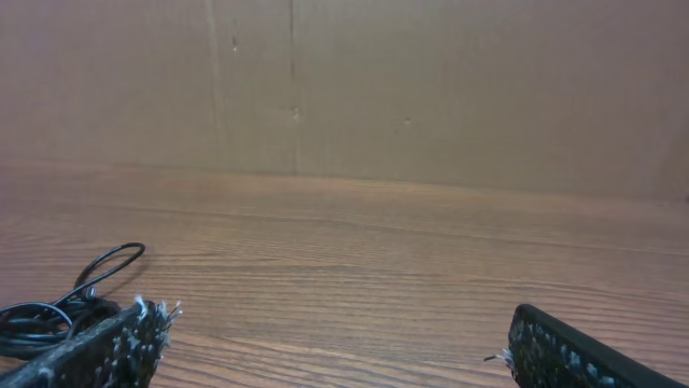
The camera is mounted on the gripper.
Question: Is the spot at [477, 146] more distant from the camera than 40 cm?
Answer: yes

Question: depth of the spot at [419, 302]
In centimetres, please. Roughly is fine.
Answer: about 35 cm

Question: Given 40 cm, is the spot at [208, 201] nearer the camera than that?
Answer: no

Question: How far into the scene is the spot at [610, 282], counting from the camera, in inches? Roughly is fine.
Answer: about 15 in

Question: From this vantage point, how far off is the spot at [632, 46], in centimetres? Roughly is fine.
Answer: about 49 cm

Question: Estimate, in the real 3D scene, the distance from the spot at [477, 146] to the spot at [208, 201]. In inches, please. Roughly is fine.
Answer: about 18 in

